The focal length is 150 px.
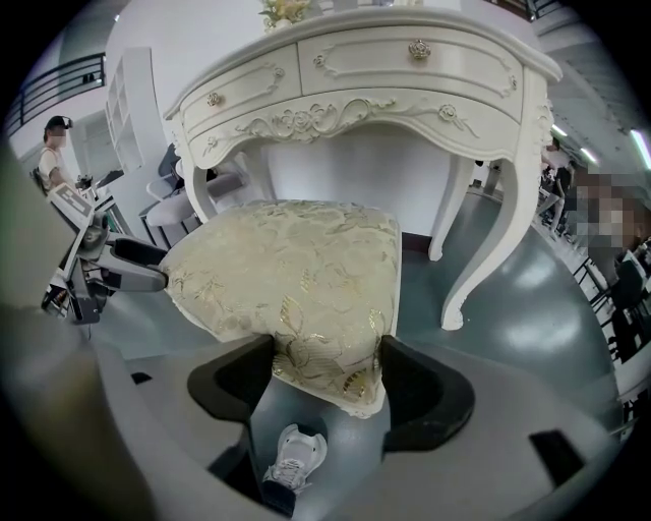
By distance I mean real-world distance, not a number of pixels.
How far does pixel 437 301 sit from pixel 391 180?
0.554 meters

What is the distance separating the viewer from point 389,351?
72 millimetres

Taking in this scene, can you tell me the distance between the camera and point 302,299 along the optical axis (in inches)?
3.84

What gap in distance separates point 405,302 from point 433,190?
500mm

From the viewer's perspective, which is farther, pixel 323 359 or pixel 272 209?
pixel 272 209

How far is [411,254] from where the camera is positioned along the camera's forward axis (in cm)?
75.5

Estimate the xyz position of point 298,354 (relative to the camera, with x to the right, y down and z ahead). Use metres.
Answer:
(-0.016, 0.054, 0.082)

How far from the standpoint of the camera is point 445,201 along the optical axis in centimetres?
52.6

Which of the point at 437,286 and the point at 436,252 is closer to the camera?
the point at 437,286

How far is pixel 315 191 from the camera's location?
2.460 ft

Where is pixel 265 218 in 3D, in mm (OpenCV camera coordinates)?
(-63, -47, 153)

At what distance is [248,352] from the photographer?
62 millimetres

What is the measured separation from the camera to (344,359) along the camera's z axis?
76mm

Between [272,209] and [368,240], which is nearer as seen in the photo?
[368,240]

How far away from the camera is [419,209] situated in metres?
0.633

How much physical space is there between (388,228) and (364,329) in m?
0.099

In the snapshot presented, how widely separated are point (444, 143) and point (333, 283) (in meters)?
0.275

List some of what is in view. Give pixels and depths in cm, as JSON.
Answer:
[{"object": "stool", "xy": [296, 274], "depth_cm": 10.8}]
